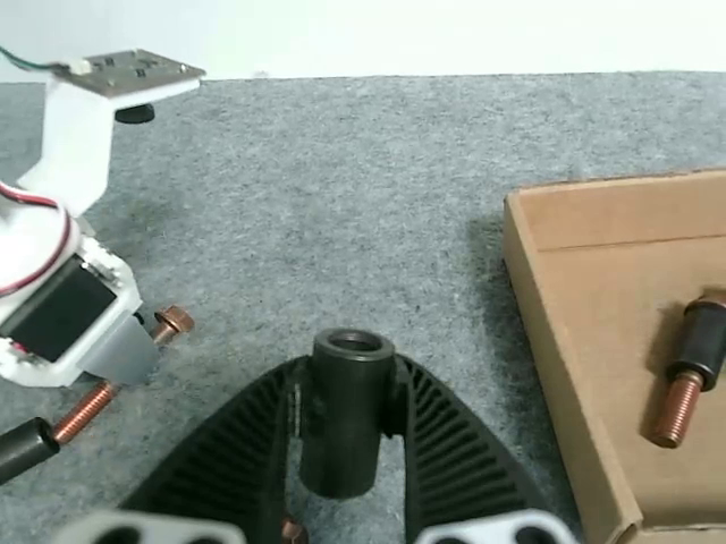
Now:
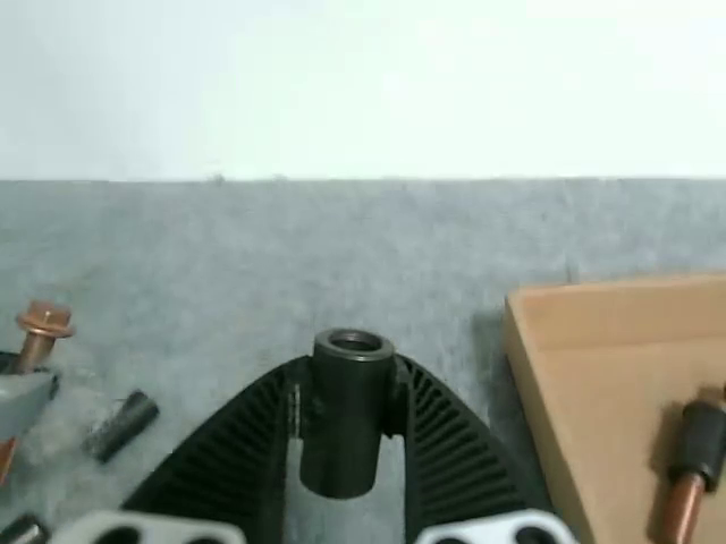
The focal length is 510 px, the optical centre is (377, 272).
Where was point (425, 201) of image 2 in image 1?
[419, 98]
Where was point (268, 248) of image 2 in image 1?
[249, 151]
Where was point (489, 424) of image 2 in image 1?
[484, 328]
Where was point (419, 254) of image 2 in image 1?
[411, 156]
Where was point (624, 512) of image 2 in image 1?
[620, 411]
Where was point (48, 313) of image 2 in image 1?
moved
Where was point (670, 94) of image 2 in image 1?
out of view
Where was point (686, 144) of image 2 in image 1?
[701, 33]
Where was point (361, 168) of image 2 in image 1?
[348, 63]
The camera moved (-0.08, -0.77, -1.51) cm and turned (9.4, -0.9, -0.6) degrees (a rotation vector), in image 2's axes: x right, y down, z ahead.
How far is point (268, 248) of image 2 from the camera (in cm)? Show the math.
In image 1: (249, 151)
Lens distortion: small
Without the rotation = (249, 151) rotated by (-9.4, 0.9, 0.6) degrees = (261, 236)
Shift in y = 236 - 248 = -12 px
Pixels from centre = 236 - 272 = -36 px
Depth = (focal length * move down - pixels from centre * move ahead) / shift = (510 * (-0.77) - (-36) * (-1.51)) / (-12) = (-392.7 - 54.36) / (-12) = -447.06 / (-12) = 37.3 cm
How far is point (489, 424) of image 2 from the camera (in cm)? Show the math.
In image 1: (484, 328)
Lens distortion: small
Without the rotation = (484, 328) rotated by (-9.4, 0.9, 0.6) degrees = (495, 417)
Shift in y = 417 - 424 = -7 px, too small to triangulate
Depth by eye: about 23.6 cm
